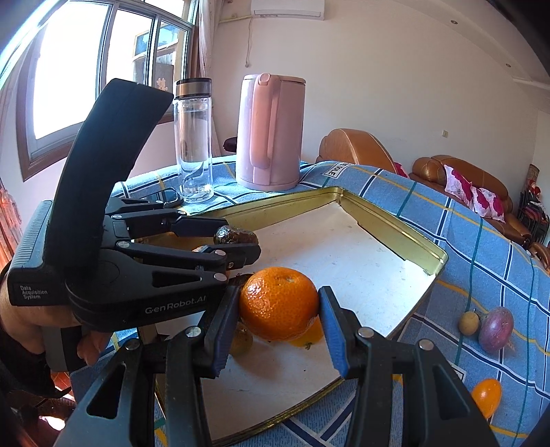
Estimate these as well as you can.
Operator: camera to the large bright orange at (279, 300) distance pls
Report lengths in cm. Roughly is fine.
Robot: 10 centimeters
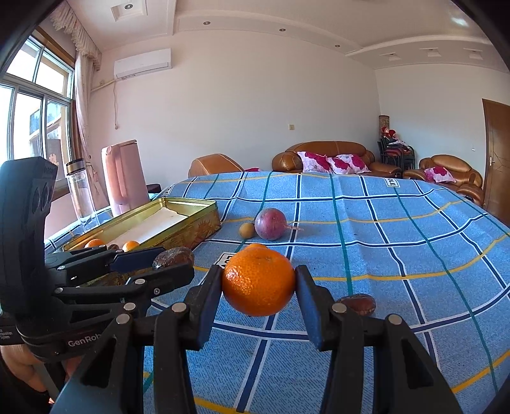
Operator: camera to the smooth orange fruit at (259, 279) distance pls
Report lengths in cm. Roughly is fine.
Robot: 10 centimeters
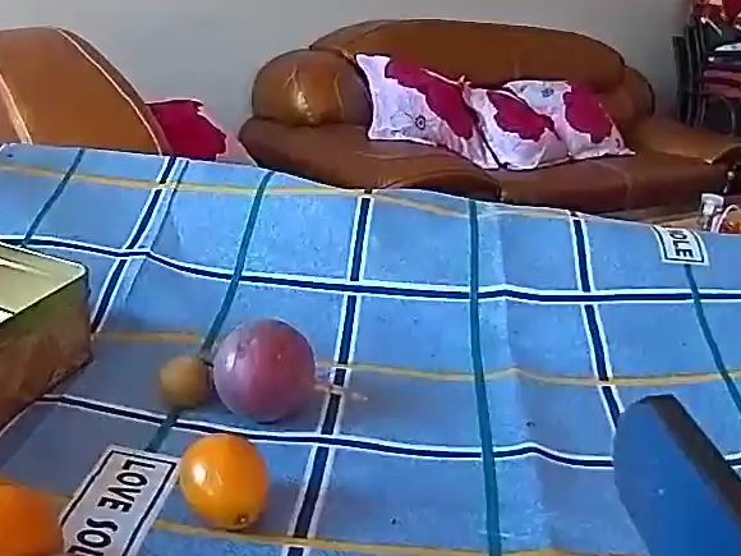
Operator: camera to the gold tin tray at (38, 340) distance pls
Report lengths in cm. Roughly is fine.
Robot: 38 centimeters
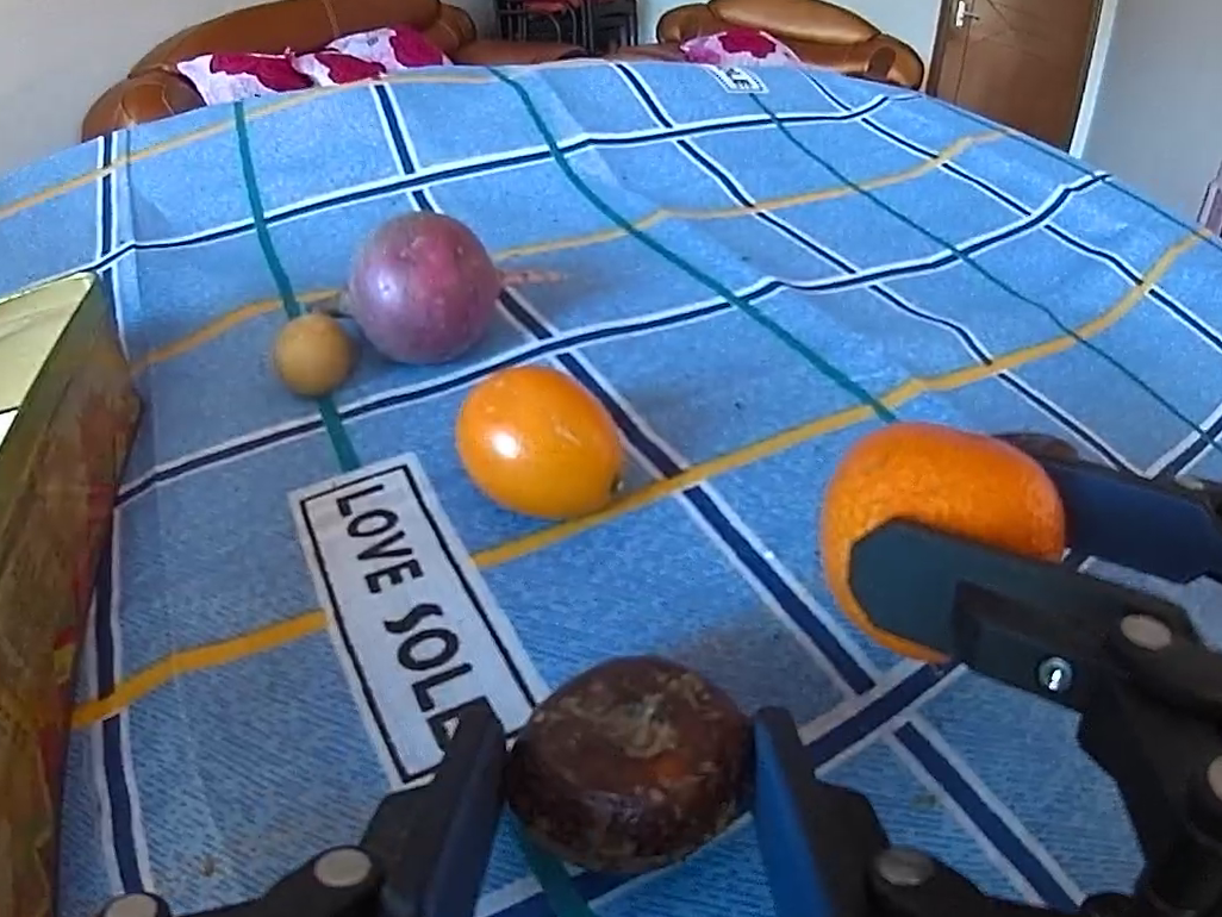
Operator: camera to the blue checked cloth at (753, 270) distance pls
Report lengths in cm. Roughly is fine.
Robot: 28 centimeters
